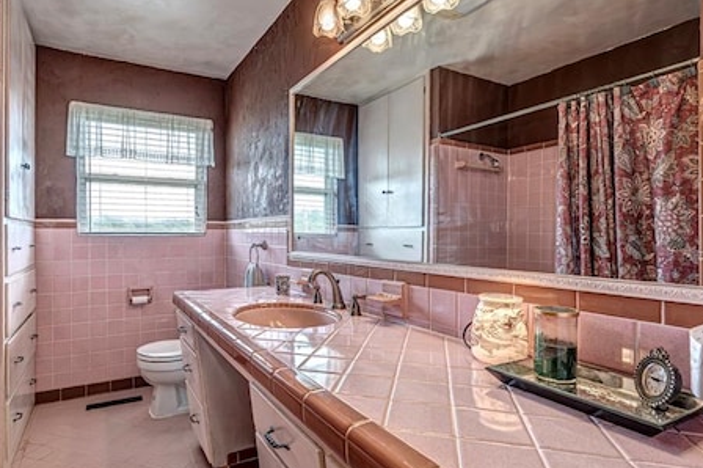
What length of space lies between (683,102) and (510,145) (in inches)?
15.5

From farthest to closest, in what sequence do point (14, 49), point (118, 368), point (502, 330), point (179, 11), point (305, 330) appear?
point (118, 368), point (179, 11), point (14, 49), point (305, 330), point (502, 330)

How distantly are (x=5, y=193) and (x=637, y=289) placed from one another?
2.39 meters

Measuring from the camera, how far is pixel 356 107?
1847mm

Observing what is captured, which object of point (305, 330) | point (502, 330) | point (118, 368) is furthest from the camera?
point (118, 368)

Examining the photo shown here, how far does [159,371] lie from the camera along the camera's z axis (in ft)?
7.61

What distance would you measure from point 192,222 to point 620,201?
2.87 m

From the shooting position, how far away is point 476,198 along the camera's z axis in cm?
132

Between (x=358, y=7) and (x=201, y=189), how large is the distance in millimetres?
2060

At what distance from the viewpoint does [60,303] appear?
258 cm

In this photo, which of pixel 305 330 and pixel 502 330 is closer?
pixel 502 330

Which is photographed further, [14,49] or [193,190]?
[193,190]

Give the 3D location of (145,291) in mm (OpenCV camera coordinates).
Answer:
(-1548, 427, 2895)

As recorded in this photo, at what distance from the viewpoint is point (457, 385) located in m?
0.88

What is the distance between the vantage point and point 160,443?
2106 millimetres

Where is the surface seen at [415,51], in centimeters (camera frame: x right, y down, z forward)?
(23, -68, 154)

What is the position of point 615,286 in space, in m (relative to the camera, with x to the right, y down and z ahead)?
(0.56, 0.11, 0.94)

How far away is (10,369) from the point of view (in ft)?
5.93

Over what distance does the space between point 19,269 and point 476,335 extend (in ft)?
7.72

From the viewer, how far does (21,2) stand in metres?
2.08

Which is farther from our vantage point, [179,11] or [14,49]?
[179,11]

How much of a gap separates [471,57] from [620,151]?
0.58 metres

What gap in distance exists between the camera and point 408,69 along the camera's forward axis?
1581 mm
